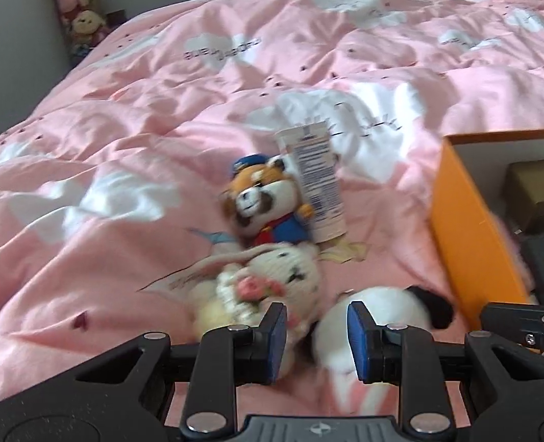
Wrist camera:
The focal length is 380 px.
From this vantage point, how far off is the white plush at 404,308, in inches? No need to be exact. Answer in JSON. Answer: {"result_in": 9}
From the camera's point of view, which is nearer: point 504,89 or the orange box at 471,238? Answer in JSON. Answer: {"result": "orange box at 471,238"}
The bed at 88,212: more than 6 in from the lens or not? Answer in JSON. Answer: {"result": true}
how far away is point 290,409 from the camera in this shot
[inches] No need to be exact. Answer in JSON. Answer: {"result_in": 9}
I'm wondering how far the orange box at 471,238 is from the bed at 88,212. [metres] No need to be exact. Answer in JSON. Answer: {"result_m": 0.30}
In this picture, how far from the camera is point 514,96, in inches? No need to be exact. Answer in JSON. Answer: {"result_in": 16}
